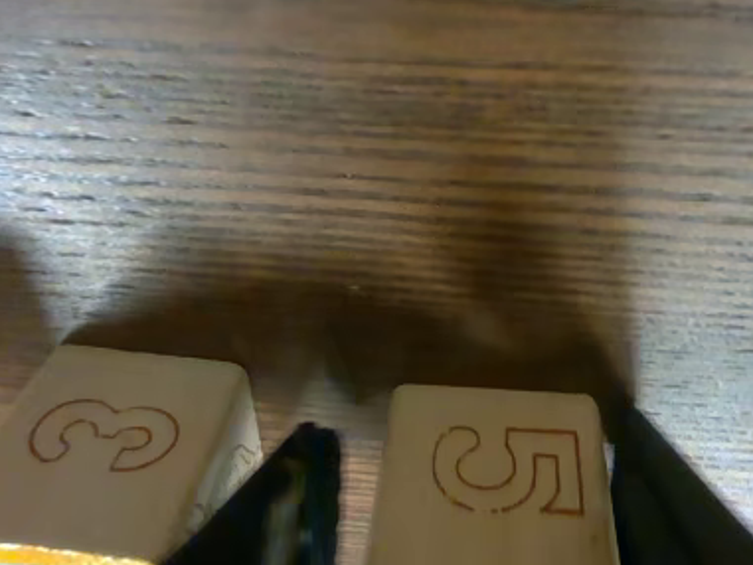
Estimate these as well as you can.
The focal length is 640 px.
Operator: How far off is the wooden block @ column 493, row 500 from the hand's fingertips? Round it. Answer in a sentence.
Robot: The fingertips are 2cm from the wooden block @ column 493, row 500.
